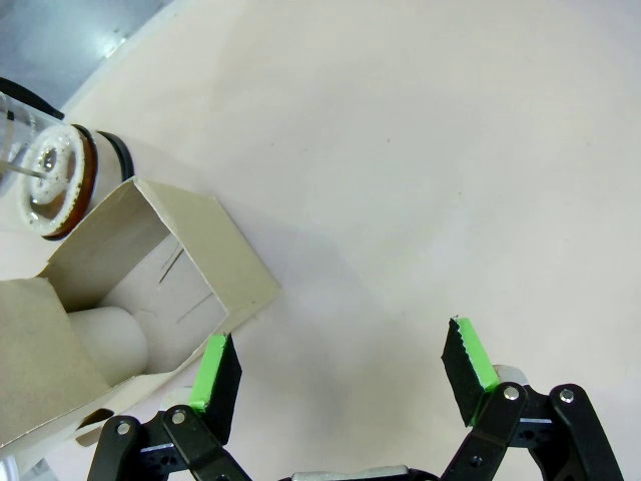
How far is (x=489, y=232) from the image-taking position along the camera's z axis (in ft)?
0.73

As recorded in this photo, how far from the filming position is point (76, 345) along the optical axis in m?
0.16

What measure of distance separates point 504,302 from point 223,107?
0.24 metres

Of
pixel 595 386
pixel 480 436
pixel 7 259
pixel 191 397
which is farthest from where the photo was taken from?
pixel 7 259

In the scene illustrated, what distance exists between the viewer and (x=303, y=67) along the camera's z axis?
9.73 inches

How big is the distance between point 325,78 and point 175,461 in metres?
0.25

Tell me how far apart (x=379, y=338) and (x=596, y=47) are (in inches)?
11.99

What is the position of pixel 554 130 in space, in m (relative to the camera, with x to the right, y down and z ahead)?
(0.171, -0.084, 0.218)

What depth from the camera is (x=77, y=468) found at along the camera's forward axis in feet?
0.87

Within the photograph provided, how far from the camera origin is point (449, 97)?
0.757ft

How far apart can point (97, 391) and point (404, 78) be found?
0.903ft

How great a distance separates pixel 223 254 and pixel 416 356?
13.9cm

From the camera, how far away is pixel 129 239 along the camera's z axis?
22.0 cm

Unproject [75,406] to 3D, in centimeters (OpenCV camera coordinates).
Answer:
(-11.7, 7.7, 13.4)

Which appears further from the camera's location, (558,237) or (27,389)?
(558,237)

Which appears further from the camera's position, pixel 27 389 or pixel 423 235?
pixel 423 235

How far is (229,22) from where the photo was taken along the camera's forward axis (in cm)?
25.9

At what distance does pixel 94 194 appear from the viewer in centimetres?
22.1

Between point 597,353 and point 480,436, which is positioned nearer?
point 480,436

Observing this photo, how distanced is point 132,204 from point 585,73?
34.2 cm

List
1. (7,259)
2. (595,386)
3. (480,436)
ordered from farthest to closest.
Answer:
(7,259) → (595,386) → (480,436)

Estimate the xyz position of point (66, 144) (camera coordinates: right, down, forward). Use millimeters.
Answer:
(-174, -69, 200)

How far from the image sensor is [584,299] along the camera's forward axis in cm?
21.0
